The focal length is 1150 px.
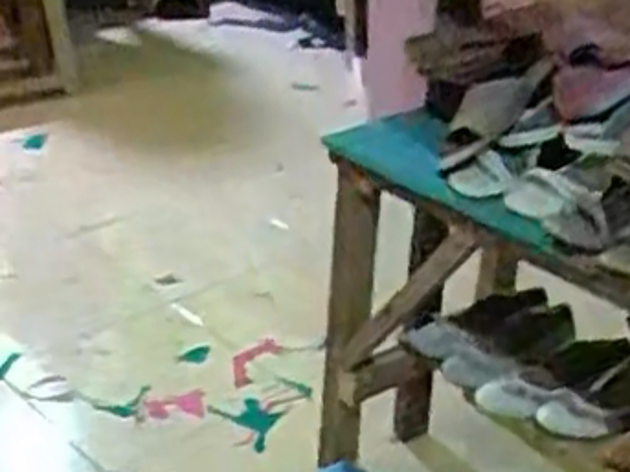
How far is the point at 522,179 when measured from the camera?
4.540 feet

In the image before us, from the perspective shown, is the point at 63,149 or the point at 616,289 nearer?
the point at 616,289

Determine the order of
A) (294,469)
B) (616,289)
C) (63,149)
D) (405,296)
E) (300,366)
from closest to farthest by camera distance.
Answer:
1. (616,289)
2. (405,296)
3. (294,469)
4. (300,366)
5. (63,149)

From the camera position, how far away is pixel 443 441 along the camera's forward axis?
180.3cm

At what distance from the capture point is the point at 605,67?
1.387 meters

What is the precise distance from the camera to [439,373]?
1.725 metres

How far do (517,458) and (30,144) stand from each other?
157.6 centimetres

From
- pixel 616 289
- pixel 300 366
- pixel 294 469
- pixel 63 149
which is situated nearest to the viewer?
pixel 616 289

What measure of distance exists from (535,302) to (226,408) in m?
0.620

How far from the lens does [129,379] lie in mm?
2135

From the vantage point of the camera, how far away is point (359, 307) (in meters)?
1.627

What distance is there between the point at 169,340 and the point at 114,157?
2.399 feet

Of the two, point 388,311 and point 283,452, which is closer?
point 388,311

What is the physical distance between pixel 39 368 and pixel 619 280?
1.247 m

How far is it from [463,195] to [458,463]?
1.868 feet

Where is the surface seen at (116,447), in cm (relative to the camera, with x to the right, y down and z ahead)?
(-32.7, 34.9, 186.7)

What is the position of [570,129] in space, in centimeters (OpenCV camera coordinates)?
(30.1, -12.5, 137.7)

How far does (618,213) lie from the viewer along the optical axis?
136.2cm

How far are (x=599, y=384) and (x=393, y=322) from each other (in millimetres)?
291

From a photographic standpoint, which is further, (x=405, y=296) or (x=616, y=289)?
(x=405, y=296)

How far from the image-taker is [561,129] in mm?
1402

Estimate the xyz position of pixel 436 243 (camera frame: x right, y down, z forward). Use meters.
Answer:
(0.162, 0.011, 1.546)

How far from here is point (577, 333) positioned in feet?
5.327
